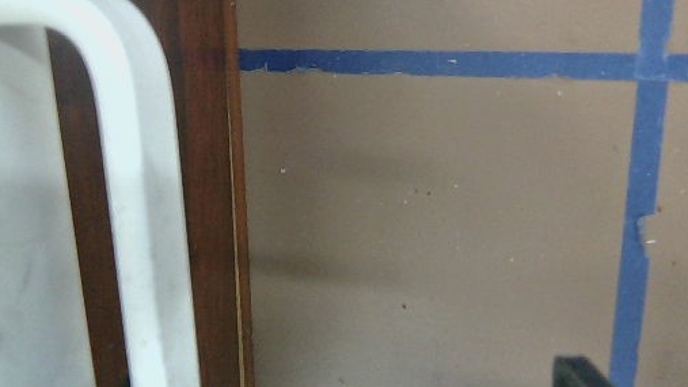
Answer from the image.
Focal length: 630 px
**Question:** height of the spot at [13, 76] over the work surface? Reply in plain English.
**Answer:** Measured up from the work surface, the spot at [13, 76] is at 15 centimetres.

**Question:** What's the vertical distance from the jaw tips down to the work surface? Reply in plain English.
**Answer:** The fingertips are 11 centimetres off the work surface.

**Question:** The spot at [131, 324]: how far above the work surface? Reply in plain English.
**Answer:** Relative to the work surface, the height of the spot at [131, 324] is 16 centimetres.

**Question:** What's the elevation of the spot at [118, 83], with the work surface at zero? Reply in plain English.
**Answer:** The spot at [118, 83] is 16 centimetres above the work surface.

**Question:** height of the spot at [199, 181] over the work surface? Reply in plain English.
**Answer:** Measured up from the work surface, the spot at [199, 181] is at 4 centimetres.

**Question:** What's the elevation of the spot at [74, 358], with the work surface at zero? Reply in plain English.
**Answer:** Relative to the work surface, the height of the spot at [74, 358] is 14 centimetres.

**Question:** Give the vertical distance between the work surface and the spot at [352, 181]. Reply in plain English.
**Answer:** Relative to the work surface, the height of the spot at [352, 181] is 0 centimetres.

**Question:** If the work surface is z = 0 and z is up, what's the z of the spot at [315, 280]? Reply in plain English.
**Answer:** Relative to the work surface, the height of the spot at [315, 280] is 0 centimetres.

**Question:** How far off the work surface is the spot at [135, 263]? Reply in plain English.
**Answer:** Relative to the work surface, the height of the spot at [135, 263] is 16 centimetres.

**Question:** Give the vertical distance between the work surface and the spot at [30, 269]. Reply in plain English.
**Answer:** Relative to the work surface, the height of the spot at [30, 269] is 15 centimetres.

